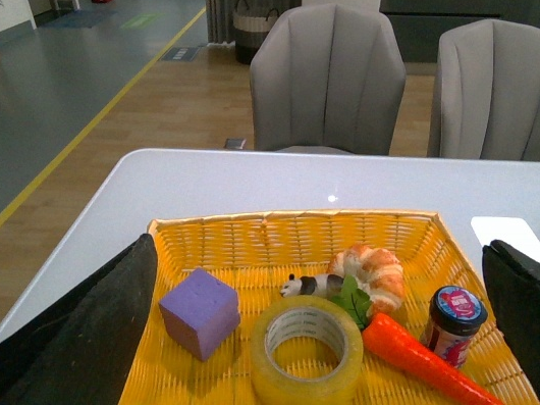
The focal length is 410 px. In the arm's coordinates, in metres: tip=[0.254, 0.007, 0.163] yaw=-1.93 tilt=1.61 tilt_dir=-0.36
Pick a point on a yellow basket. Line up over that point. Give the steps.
Yellow basket: at (289, 226)
Where the gripper would land: below the picture
Error right in the picture ≈ 0.014 m
Error up in the picture ≈ 0.349 m
Picture right, in the arm's axes = (cos(yaw), sin(yaw)) = (cos(-1.93), sin(-1.93)) = (-0.352, -0.936)
Picture up, in the arm's axes = (-sin(yaw), cos(yaw)) = (0.936, -0.352)
Move = error right × picture right + error up × picture up = 0.014 × (-0.352, -0.936) + 0.349 × (0.936, -0.352) = (0.322, -0.136) m
Target = tip + move = (0.254, 0.007) + (0.322, -0.136) = (0.576, -0.129) m
Distance to move = √(0.322² + (-0.136)²) = 0.350 m
Lined up before the move (within 0.02 m)? 0.350 ≥ 0.02, so no
